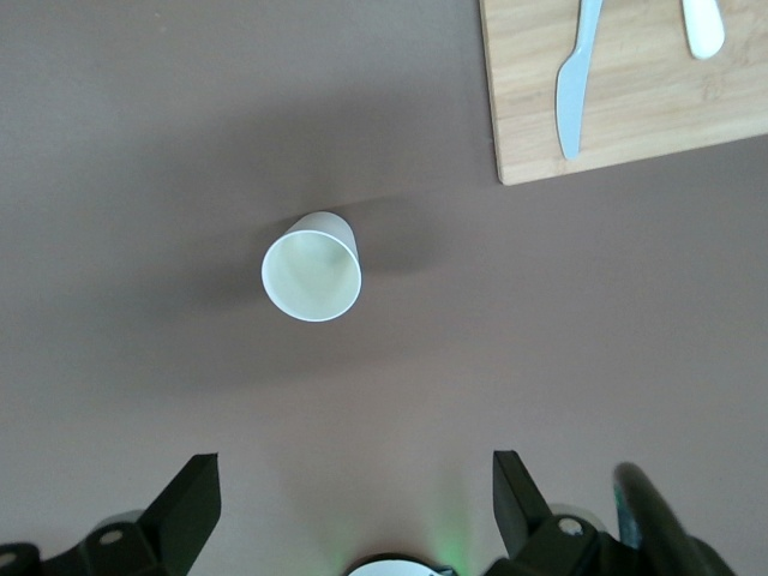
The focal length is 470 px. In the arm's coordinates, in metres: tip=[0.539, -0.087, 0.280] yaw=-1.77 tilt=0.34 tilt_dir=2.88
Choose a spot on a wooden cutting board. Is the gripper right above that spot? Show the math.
Wooden cutting board: at (657, 101)
Going straight down, the gripper lands at: (377, 218)
Offset right in the image ~ 0.223 m
Offset up in the image ~ 0.098 m
Image right, in the arm's axes = (cos(yaw), sin(yaw)) = (cos(-1.77), sin(-1.77)) = (-0.198, -0.980)
Image up, in the arm's axes = (-sin(yaw), cos(yaw)) = (0.980, -0.198)
Move = offset right * image right + offset up * image up = 0.223 * (-0.198, -0.980) + 0.098 * (0.980, -0.198) = (0.052, -0.238) m
Target = tip + move = (0.539, -0.087) + (0.052, -0.238) = (0.591, -0.325) m
Length of the move = sqrt(0.052**2 + (-0.238)**2) = 0.244 m
Lined up (within 0.02 m)? 0.244 >= 0.02, so no
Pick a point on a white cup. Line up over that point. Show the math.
White cup: at (310, 269)
Going straight down, the gripper lands at: (377, 218)
Offset right in the image ~ -0.061 m
Offset up in the image ~ -0.042 m
Image right, in the arm's axes = (cos(yaw), sin(yaw)) = (cos(-1.77), sin(-1.77)) = (-0.198, -0.980)
Image up, in the arm's axes = (-sin(yaw), cos(yaw)) = (0.980, -0.198)
Move = offset right * image right + offset up * image up = -0.061 * (-0.198, -0.980) + (-0.042) * (0.980, -0.198) = (-0.029, 0.068) m
Target = tip + move = (0.539, -0.087) + (-0.029, 0.068) = (0.510, -0.019) m
Length of the move = sqrt((-0.029)**2 + 0.068**2) = 0.074 m
Already lined up (within 0.02 m)? 0.074 >= 0.02, so no
